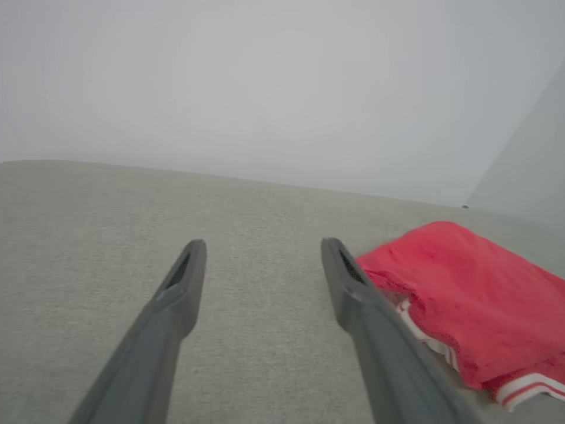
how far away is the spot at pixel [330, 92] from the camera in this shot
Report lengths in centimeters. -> The depth is 54.5cm.
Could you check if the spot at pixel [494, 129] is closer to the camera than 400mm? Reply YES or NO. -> NO.
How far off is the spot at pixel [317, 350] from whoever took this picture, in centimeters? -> 23.5cm from the camera.
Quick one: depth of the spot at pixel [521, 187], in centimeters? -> Around 81.2cm.
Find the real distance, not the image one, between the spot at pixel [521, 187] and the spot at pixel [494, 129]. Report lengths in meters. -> I get 0.246m.
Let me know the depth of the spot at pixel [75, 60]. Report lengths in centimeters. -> 41.7cm.
